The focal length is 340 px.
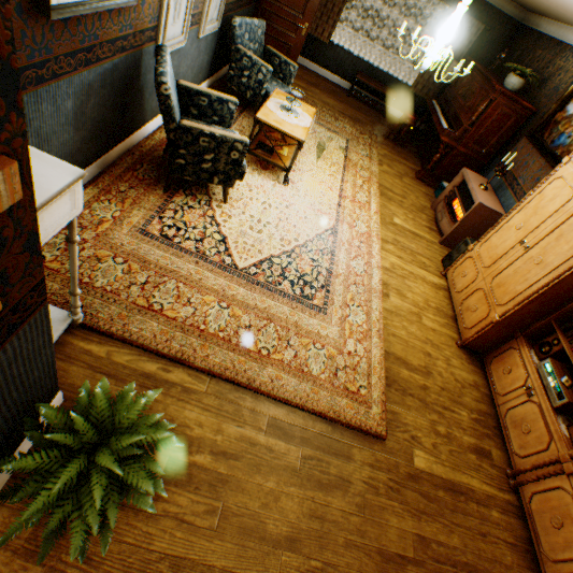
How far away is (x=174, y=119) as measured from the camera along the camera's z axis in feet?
10.2

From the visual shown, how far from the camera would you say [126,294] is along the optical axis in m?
2.84

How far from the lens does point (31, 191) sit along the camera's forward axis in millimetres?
1055

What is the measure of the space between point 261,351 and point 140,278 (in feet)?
3.98

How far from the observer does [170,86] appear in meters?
2.90

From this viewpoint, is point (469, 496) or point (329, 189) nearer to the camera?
point (469, 496)

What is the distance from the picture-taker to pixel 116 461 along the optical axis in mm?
1631

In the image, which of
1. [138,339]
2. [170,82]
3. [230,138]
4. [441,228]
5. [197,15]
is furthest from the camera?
[441,228]

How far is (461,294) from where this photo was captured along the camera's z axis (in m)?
4.51

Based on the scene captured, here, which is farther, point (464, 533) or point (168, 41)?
point (168, 41)

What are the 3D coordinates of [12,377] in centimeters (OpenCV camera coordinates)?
(-115, 38, 148)

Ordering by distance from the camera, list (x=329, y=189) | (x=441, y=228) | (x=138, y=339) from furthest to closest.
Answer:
(x=441, y=228) > (x=329, y=189) > (x=138, y=339)

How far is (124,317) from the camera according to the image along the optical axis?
270 cm

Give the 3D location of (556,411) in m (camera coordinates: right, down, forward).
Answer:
(2.47, 1.13, 3.16)

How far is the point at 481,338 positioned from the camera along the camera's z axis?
400cm

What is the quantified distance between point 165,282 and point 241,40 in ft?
14.3

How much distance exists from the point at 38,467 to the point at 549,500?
365 cm

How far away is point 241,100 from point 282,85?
808 mm

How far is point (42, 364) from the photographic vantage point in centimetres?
171

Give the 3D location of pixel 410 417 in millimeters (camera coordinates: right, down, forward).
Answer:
(1154, 1215, 3245)

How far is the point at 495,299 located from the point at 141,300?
3737 mm

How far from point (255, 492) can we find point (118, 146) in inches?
143
